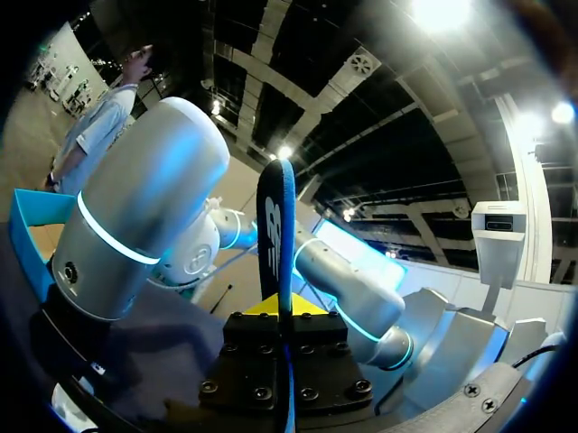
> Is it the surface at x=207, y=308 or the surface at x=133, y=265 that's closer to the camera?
surface at x=133, y=265
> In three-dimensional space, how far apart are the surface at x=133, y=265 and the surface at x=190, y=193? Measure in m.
0.07
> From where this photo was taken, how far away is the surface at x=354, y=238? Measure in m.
1.85
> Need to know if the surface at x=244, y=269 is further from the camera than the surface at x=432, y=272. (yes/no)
no
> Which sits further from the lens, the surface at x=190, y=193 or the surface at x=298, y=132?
surface at x=298, y=132
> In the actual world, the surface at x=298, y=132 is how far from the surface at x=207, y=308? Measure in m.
7.12
